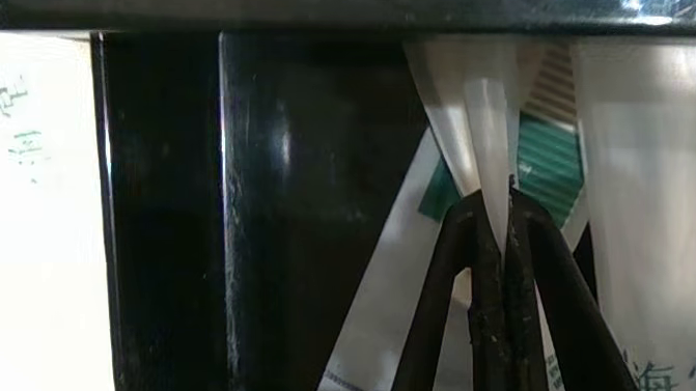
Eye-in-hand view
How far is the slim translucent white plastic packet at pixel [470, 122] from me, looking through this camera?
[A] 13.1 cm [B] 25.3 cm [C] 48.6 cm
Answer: A
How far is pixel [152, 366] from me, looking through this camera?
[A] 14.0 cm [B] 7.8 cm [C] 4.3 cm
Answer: A
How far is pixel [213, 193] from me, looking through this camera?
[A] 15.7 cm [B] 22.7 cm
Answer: A
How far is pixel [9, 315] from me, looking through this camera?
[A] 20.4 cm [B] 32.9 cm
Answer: A
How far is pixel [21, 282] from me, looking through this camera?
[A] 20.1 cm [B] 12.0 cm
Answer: A
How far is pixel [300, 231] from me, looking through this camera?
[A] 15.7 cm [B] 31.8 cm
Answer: A
